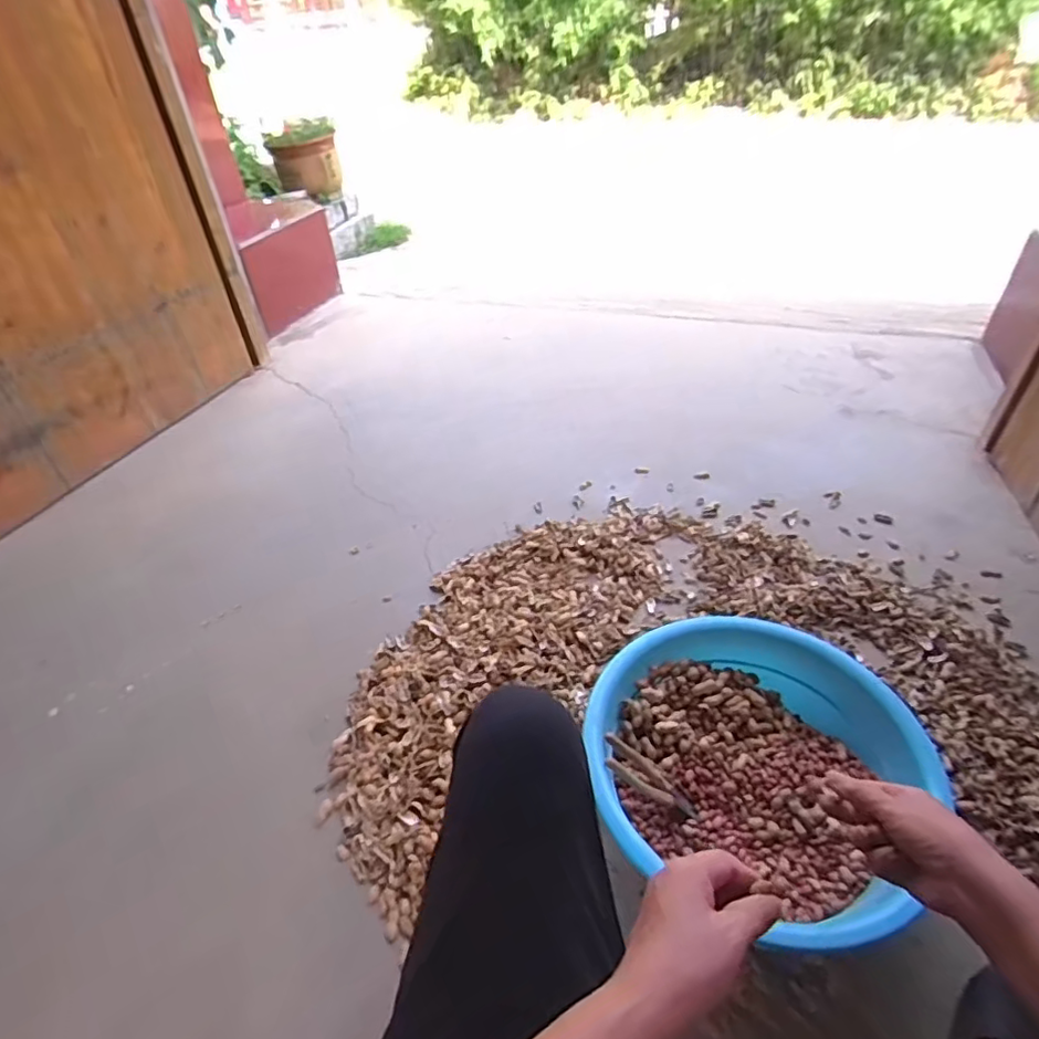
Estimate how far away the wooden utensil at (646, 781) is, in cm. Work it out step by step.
Endpoints: (611, 759), (695, 818)
Actual size ≈ 14.7 cm
Size in pixels = √((695 − 611)² + (818 − 759)²) = 103 px
Focal length ≈ 620 px
Distance = focal length × actual size / size in pixels = 620 × 14.7 / 103 = 88.5 cm
